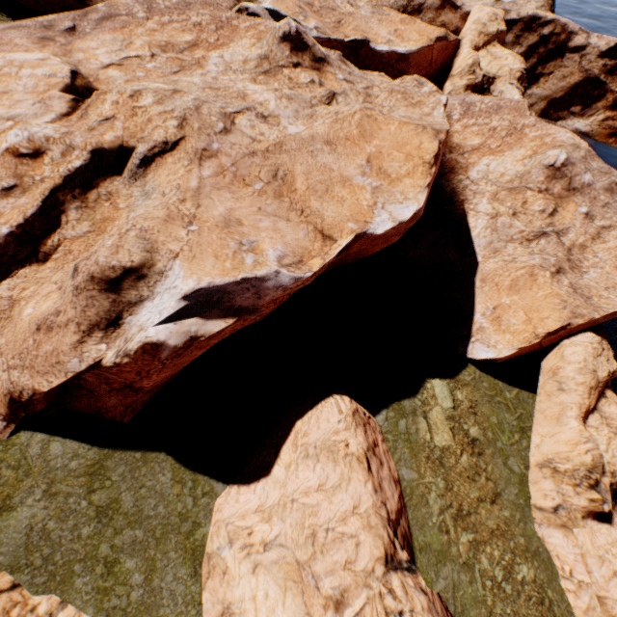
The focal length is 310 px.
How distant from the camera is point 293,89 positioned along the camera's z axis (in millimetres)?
26359

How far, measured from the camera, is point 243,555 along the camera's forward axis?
12188 millimetres

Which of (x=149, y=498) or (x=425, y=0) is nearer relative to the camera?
(x=149, y=498)

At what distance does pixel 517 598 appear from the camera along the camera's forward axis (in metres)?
15.5

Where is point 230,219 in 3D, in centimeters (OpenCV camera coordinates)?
(-391, -449, 1554)

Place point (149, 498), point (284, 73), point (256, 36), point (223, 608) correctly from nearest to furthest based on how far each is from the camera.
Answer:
point (223, 608) < point (149, 498) < point (284, 73) < point (256, 36)

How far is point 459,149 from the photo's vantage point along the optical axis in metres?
32.9

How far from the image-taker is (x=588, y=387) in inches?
782

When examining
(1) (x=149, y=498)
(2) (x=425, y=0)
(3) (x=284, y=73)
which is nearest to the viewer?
(1) (x=149, y=498)

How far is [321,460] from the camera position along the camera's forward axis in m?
14.7

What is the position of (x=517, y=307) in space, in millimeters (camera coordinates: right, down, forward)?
(15730, -109, 23250)

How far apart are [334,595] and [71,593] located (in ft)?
31.4

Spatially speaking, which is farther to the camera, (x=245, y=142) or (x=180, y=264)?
(x=245, y=142)

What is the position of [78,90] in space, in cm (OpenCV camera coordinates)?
(-1628, -1546, 2184)

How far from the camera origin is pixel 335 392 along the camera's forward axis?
17.4 m

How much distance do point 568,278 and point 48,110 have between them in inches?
1499

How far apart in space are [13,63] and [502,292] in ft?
129

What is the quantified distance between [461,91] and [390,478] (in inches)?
1777

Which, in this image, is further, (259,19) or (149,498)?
(259,19)

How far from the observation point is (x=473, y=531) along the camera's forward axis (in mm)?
16703

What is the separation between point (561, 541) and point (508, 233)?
2194 cm

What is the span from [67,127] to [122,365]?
1542 cm

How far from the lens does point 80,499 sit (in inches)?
492
